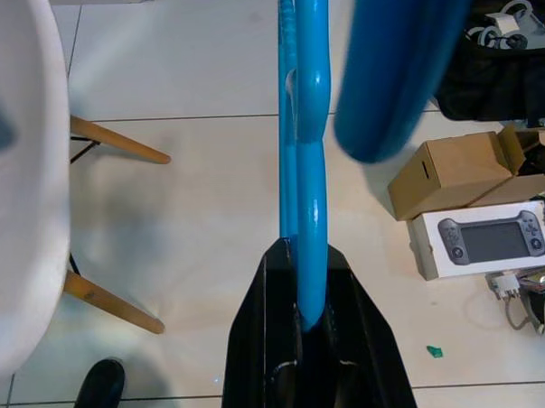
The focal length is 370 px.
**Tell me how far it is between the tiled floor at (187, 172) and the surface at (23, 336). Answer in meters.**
0.511 meters

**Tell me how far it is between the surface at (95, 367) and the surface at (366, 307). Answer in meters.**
0.727 meters

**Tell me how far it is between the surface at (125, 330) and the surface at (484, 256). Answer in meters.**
0.673 meters

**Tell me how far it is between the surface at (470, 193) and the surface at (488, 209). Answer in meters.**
0.112 meters

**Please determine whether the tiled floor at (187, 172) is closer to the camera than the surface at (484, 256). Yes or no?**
no

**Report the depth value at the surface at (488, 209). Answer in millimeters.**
693 millimeters

